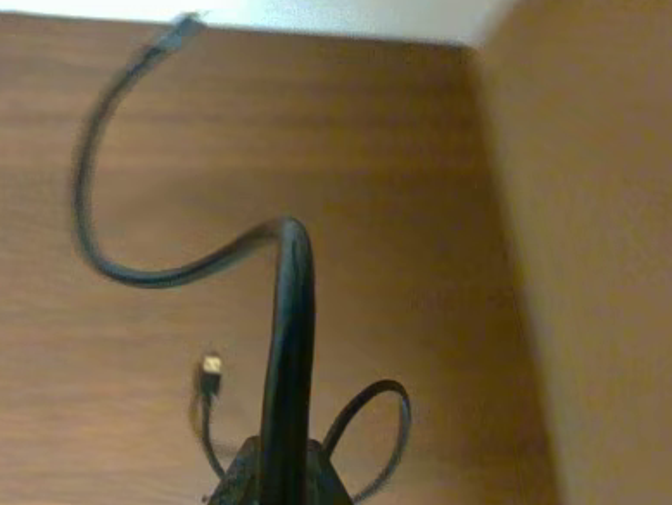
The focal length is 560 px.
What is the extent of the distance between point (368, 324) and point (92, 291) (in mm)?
228

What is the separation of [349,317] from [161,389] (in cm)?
16.6

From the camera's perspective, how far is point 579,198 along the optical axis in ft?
1.609

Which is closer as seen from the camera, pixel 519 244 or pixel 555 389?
pixel 555 389

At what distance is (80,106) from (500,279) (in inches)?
16.08

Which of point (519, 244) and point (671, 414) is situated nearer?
point (671, 414)

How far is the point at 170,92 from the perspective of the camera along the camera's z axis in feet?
1.622

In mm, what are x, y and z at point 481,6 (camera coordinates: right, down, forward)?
(141, -241, 566)

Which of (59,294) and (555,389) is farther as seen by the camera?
(555,389)

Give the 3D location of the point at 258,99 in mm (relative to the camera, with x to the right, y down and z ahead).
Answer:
(-73, -142, 520)

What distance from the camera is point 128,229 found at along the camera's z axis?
1.461 feet

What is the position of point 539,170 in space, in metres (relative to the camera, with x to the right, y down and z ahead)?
(0.186, -0.075, 0.536)

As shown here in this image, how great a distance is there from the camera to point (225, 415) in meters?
0.424

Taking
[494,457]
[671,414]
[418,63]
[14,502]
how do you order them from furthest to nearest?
[418,63], [494,457], [671,414], [14,502]

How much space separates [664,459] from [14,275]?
493mm

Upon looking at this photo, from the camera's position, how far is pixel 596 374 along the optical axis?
0.472 metres

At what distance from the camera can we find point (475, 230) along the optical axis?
551 mm

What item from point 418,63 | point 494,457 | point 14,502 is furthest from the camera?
point 418,63

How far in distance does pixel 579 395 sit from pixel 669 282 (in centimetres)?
13.0

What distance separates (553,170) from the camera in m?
0.519

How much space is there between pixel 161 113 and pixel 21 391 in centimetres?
25.6

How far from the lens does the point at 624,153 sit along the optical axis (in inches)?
17.56

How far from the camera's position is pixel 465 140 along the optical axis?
58.1cm
